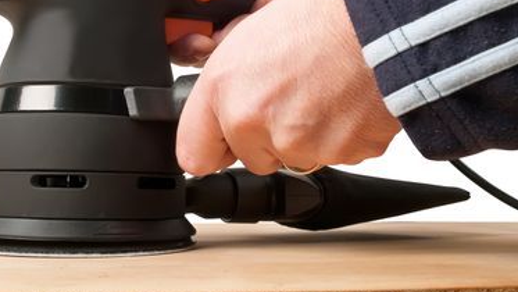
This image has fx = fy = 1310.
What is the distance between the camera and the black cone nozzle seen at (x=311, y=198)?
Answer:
83.5 cm
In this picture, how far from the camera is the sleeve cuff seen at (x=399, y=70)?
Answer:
59.5 cm
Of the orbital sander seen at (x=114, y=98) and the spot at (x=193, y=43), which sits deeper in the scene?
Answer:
the spot at (x=193, y=43)
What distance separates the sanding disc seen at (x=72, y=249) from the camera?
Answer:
72.1 cm
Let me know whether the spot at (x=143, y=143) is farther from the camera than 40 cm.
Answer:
yes
